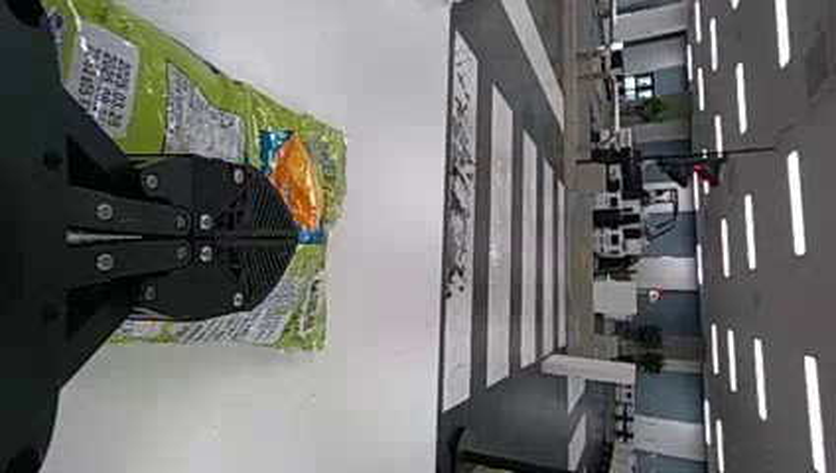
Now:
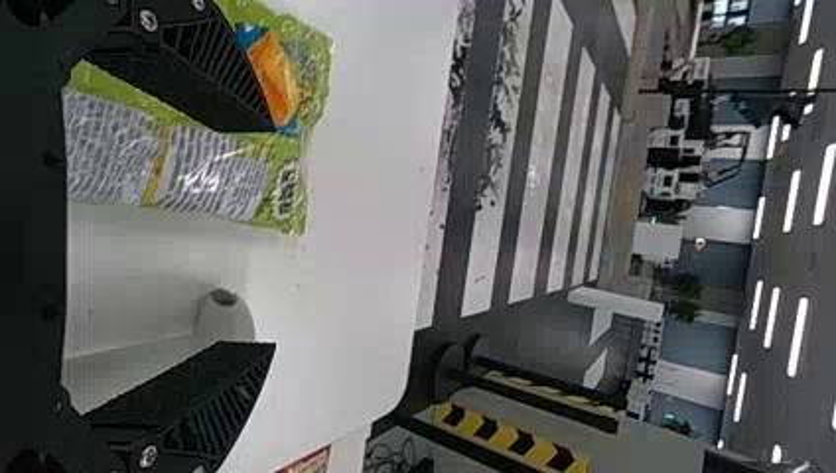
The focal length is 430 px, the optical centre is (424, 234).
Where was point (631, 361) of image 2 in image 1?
[609, 421]
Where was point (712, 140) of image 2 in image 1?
[646, 198]
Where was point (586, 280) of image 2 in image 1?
[556, 347]
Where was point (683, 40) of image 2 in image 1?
[604, 112]
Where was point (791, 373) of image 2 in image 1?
[763, 415]
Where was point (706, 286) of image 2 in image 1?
[666, 335]
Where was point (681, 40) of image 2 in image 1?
[603, 112]
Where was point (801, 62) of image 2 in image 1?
[705, 125]
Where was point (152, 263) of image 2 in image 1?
out of view
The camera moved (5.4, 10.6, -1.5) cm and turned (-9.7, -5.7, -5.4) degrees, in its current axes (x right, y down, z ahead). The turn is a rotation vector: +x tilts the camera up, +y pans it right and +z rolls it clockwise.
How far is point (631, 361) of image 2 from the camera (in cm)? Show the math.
In image 1: (609, 421)
Lens distortion: small
With the camera's turn undone = (609, 421) rotated by (9.7, 5.7, 5.4) degrees = (634, 364)
Shift in x = 634 - 631 = 3 px, too small to triangulate
Estimated depth ≈ 1229.0 cm
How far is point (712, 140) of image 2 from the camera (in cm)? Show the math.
In image 1: (646, 198)
Lens distortion: small
With the camera's turn undone = (646, 198) rotated by (9.7, 5.7, 5.4) degrees = (716, 144)
Shift in x = 716 - 712 = 4 px, too small to triangulate
Estimated depth ≈ 899.9 cm
